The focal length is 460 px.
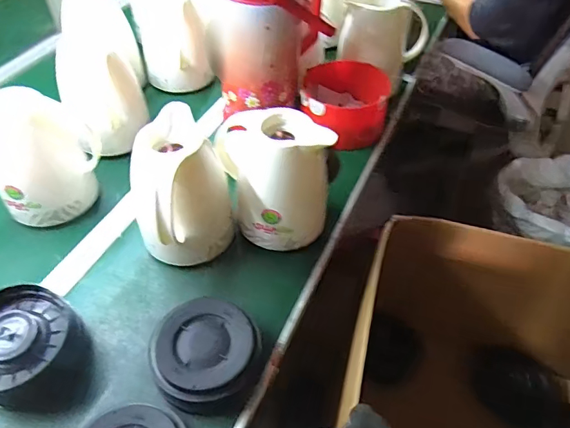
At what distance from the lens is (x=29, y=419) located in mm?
528

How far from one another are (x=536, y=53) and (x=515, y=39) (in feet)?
0.217

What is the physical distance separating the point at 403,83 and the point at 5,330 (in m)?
0.905

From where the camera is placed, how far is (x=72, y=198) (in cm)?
71.9

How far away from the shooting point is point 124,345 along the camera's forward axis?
0.608 meters

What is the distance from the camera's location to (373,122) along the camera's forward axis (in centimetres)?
89.8

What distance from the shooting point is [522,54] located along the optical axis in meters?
1.237

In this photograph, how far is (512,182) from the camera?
1.350m

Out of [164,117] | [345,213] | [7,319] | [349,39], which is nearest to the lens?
[7,319]

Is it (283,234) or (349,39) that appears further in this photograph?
(349,39)

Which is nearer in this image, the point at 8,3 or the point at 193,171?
the point at 193,171

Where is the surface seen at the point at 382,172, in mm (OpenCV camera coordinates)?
(305, -130, 1435)

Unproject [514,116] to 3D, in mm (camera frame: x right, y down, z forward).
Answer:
(628, -266, 1261)

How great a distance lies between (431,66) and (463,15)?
15.7 cm

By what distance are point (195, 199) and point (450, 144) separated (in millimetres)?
1088

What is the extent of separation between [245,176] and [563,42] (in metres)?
1.012

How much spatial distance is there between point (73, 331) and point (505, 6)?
1.272m

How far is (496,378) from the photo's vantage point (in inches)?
36.58

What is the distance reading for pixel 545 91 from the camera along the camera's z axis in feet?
4.144

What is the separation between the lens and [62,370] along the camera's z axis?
55.0 cm

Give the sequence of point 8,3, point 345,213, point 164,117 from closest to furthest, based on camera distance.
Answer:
point 164,117, point 345,213, point 8,3

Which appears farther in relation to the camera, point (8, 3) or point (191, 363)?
point (8, 3)

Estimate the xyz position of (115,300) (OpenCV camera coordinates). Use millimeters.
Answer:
(-239, 121, 648)
